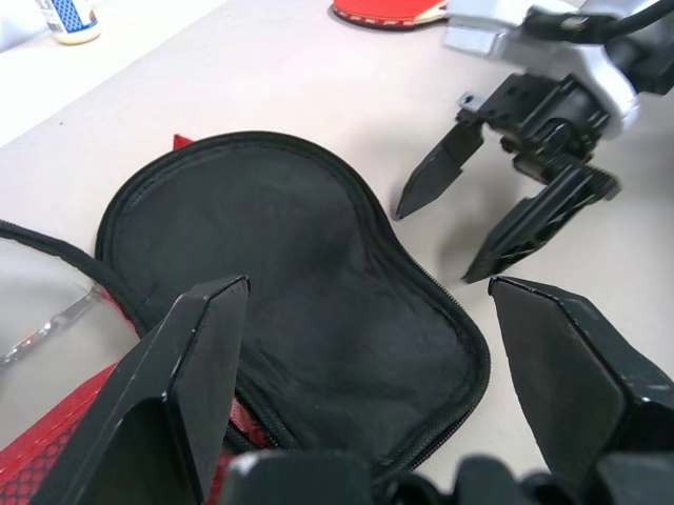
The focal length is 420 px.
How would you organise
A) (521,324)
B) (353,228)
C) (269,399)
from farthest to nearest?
(353,228)
(269,399)
(521,324)

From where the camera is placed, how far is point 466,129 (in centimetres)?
26.2

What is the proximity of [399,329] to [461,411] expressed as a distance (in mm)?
54

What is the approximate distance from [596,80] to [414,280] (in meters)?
0.135

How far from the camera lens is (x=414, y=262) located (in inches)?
9.80

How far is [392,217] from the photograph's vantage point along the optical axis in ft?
0.971

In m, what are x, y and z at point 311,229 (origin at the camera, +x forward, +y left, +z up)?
(0.278, 0.016, 0.016)

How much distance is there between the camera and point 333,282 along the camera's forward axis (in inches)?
10.01

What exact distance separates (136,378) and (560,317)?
72mm

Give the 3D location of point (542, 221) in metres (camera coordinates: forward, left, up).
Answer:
(0.201, -0.100, 0.016)

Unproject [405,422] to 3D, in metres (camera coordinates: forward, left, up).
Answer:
(0.197, -0.033, -0.080)

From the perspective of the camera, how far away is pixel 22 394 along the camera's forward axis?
0.236 m

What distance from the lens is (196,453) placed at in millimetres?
65

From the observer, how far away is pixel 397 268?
25.1 centimetres

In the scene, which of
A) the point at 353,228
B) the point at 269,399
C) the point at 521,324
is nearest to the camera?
the point at 521,324

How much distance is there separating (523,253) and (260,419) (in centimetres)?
15.6

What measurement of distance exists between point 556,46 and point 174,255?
242mm

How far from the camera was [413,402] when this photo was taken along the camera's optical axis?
203mm

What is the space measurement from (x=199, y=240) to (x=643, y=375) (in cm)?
25.3

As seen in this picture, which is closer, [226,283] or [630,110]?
[226,283]

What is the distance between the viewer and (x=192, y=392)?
2.55 inches

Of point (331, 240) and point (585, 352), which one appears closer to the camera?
point (585, 352)

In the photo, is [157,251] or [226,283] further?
[157,251]
